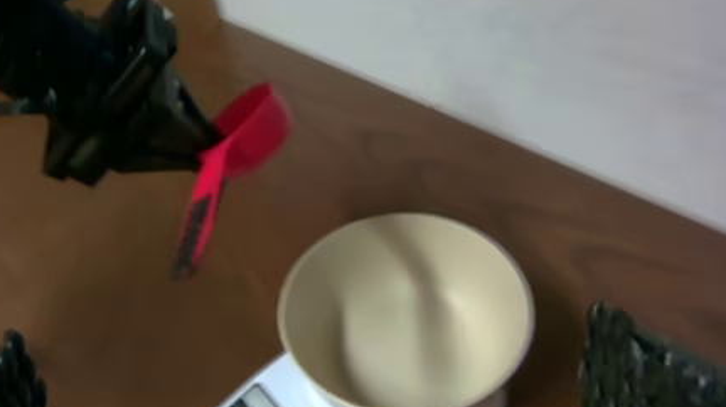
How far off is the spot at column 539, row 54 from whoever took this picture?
around 57.0cm
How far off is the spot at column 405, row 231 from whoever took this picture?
around 44.1cm
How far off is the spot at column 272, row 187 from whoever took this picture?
around 64.6cm
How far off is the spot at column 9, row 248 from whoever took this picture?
around 61.5cm
